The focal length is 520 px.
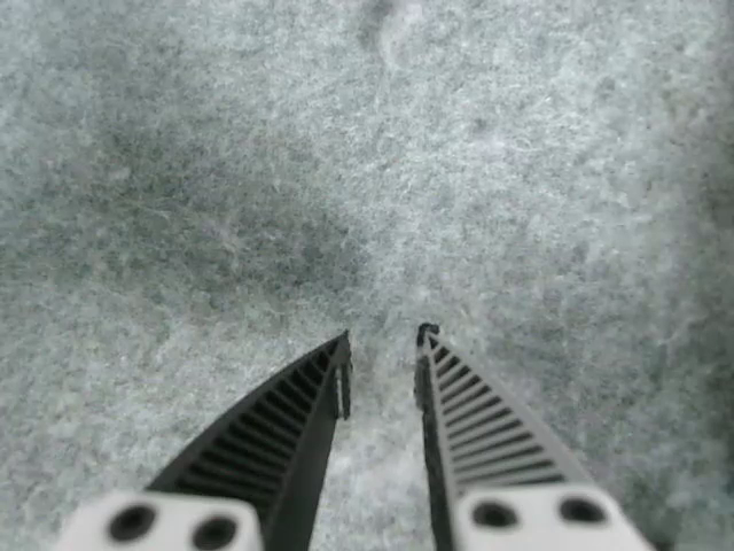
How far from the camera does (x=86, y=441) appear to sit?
0.505 ft

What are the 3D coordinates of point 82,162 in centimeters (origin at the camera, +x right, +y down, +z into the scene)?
(-8.8, -3.5, 16.1)

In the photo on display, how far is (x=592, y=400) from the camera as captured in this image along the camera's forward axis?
0.16 metres

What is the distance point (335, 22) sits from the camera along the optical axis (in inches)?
6.60

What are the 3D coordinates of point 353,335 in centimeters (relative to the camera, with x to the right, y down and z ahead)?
(-0.4, 1.8, 15.9)

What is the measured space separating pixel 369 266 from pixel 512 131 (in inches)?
2.50

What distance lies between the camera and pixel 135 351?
0.514ft

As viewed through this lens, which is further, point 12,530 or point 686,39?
point 686,39

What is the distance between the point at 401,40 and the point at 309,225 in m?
0.07

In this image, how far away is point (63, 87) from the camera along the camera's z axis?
16.3 cm

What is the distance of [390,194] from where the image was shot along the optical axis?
16.3cm

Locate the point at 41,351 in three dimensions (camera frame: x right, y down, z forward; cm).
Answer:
(-9.8, 2.3, 15.6)

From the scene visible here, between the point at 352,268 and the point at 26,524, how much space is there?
12.2cm

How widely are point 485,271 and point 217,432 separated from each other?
0.10 m

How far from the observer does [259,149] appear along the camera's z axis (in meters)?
0.16

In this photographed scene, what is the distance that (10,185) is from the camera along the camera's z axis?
160mm

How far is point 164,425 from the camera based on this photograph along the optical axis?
0.509ft

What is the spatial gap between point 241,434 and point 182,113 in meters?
0.11

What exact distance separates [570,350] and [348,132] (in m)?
0.10
